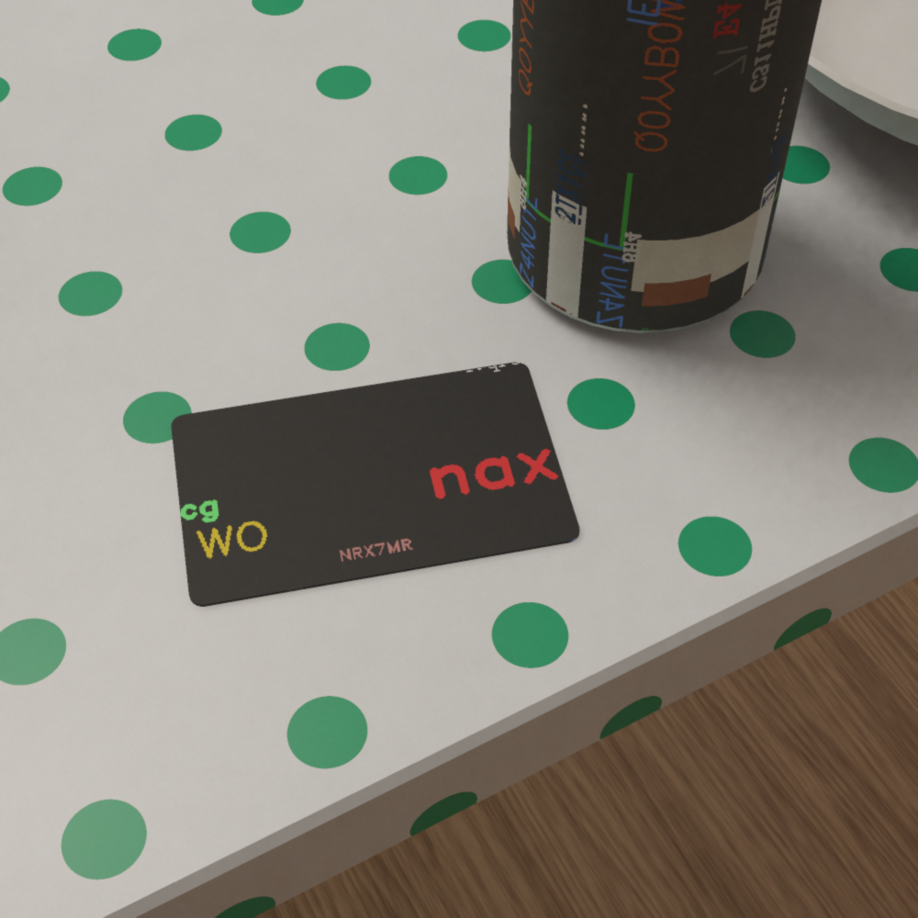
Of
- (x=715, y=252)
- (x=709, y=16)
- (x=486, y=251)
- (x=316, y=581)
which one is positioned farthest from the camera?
(x=486, y=251)

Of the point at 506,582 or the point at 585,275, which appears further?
the point at 585,275

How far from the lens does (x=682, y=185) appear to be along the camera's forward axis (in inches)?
12.22

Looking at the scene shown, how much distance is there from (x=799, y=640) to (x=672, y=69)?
43.41 inches

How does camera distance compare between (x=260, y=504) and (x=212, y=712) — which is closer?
(x=212, y=712)

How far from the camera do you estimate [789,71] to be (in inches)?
11.79

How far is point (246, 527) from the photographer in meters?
0.315

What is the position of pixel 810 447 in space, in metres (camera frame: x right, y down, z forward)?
(0.081, -0.003, 0.329)

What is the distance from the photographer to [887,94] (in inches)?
15.89

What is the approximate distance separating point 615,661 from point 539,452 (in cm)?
5.6

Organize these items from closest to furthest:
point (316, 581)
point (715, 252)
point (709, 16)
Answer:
point (709, 16), point (316, 581), point (715, 252)

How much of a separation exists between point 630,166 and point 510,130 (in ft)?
0.135

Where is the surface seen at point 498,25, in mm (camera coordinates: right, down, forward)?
(12, -131, 432)

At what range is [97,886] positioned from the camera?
0.870 feet

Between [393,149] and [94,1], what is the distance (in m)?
0.118

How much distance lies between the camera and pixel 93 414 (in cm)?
33.7

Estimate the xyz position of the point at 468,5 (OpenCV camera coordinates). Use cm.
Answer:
(0.3, -14.0, 43.9)

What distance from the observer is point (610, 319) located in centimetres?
34.4

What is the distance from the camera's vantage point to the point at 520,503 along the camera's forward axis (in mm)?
319

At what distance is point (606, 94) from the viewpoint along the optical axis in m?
0.295

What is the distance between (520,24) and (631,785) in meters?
1.013

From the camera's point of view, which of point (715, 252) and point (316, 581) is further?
point (715, 252)

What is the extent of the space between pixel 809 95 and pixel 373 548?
0.198 metres
